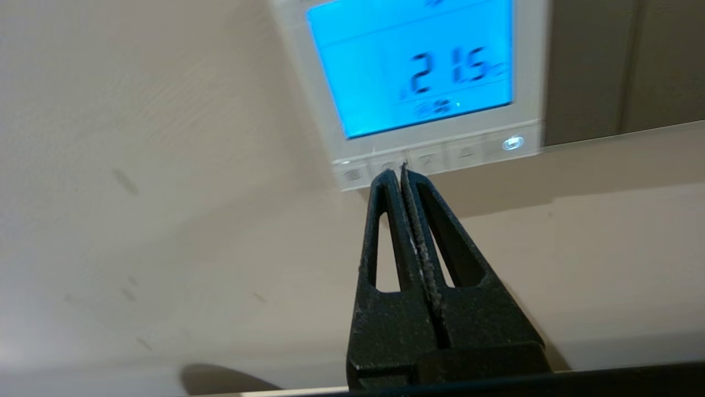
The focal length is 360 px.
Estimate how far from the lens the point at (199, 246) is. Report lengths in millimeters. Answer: About 202 mm.
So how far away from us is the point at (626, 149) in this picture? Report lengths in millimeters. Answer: About 152 mm.
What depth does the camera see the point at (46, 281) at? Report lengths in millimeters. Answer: About 231 mm.
